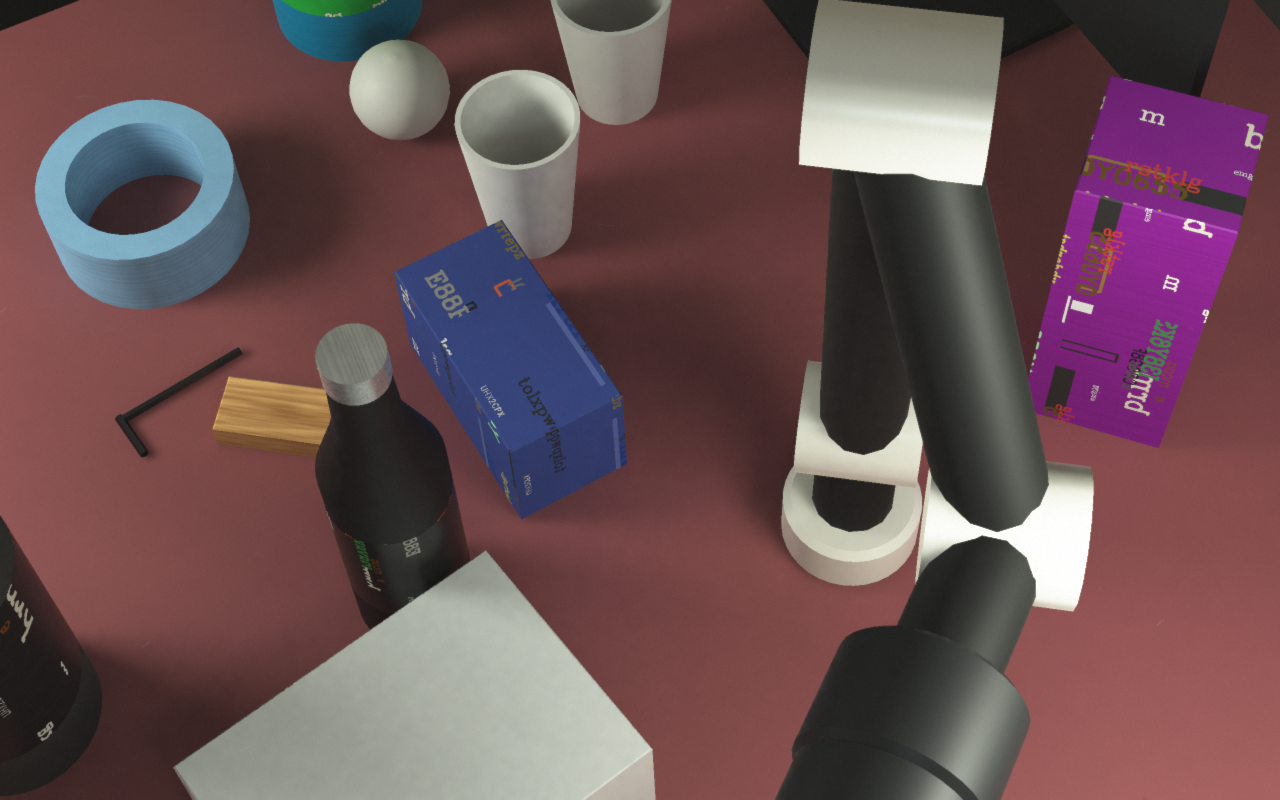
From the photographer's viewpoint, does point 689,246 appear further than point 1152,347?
Yes

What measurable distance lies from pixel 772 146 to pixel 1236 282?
26.9cm

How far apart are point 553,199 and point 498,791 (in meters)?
0.34

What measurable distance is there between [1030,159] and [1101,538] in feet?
0.79

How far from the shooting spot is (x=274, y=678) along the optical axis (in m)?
1.06

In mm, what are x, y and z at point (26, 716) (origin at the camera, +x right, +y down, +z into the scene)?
(-282, 145, 979)

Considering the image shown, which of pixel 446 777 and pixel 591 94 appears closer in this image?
pixel 446 777

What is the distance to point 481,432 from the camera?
3.568ft

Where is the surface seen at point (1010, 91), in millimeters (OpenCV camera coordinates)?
(215, -179, 1237)

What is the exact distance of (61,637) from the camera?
991 mm

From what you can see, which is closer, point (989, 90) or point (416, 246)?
point (989, 90)

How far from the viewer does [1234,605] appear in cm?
106.7

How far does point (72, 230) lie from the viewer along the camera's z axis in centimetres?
114.6

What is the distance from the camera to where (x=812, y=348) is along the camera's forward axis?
1151 millimetres

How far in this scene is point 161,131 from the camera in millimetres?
1187

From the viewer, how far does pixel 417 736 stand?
0.96 meters

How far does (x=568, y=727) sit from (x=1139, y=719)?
0.28 meters
